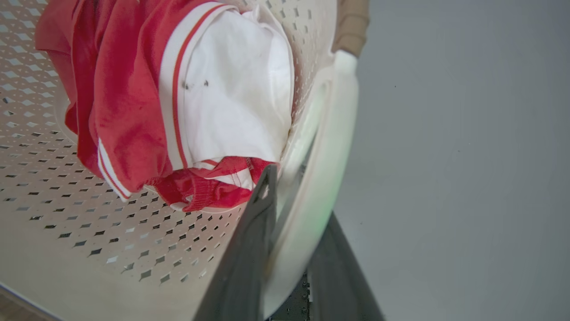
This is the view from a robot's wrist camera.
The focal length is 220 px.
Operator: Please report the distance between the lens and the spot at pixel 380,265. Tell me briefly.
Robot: Maybe 359mm.
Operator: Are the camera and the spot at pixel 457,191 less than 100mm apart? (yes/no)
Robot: no
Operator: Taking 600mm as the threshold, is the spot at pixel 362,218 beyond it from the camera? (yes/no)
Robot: no
